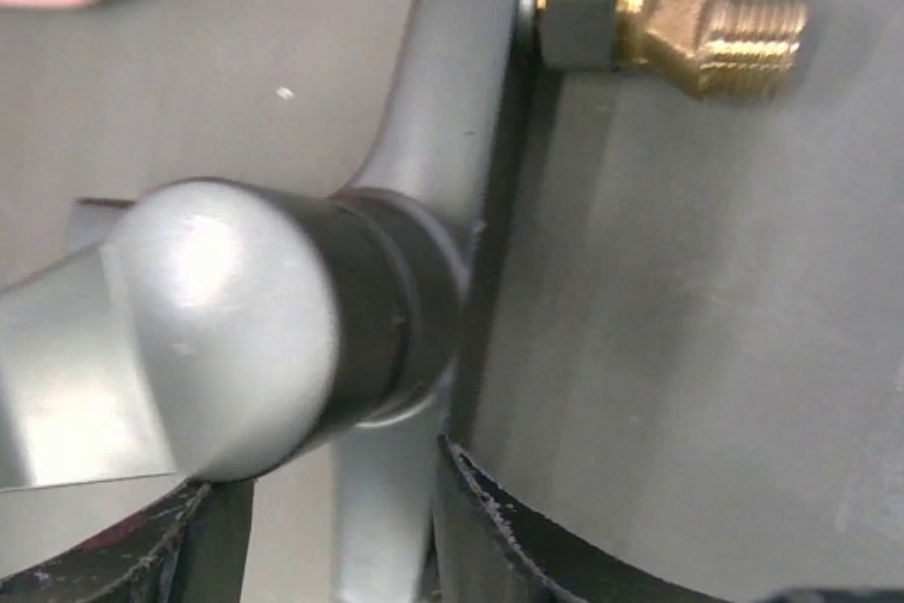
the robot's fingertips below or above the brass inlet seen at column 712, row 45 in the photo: Below.
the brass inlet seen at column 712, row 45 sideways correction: Right 7.1 cm.
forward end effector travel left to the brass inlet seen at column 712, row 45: 4.6 cm.
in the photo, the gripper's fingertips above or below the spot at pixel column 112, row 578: Above.
